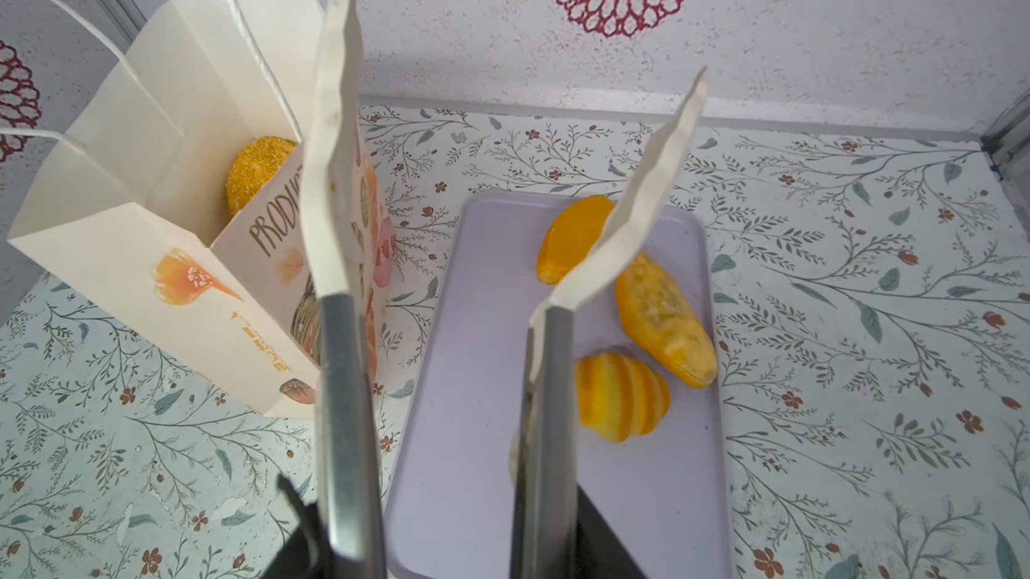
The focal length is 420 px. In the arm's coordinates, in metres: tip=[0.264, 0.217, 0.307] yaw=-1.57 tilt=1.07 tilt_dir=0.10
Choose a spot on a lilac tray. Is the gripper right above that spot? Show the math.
Lilac tray: at (462, 390)
Spot straight below the gripper: (515, 550)
Offset right in the picture ≈ -0.039 m
Offset up in the picture ≈ 0.123 m
Picture right, in the arm's axes = (cos(yaw), sin(yaw)) = (cos(-1.57), sin(-1.57)) = (0.001, -1.000)
Picture up, in the arm's axes = (-sin(yaw), cos(yaw)) = (1.000, 0.001)
Move = offset right · picture right + offset up · picture up = -0.039 · (0.001, -1.000) + 0.123 · (1.000, 0.001) = (0.123, 0.039) m
Goal = tip + move = (0.264, 0.217) + (0.123, 0.039) = (0.387, 0.256) m
Distance to move = √(0.123² + 0.039²) = 0.129 m
Lined up (within 0.02 m)? 0.129 ≥ 0.02, so no
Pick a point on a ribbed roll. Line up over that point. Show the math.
Ribbed roll: at (622, 396)
Spot straight below the gripper: (515, 550)
Offset right in the picture ≈ 0.096 m
Offset up in the picture ≈ 0.095 m
Picture right, in the arm's axes = (cos(yaw), sin(yaw)) = (cos(-1.57), sin(-1.57)) = (0.001, -1.000)
Picture up, in the arm's axes = (-sin(yaw), cos(yaw)) = (1.000, 0.001)
Move = offset right · picture right + offset up · picture up = 0.096 · (0.001, -1.000) + 0.095 · (1.000, 0.001) = (0.095, -0.096) m
Goal = tip + move = (0.264, 0.217) + (0.095, -0.096) = (0.359, 0.121) m
Distance to move = √(0.095² + (-0.096)²) = 0.135 m
Lined up already (within 0.02 m)? 0.135 ≥ 0.02, so no
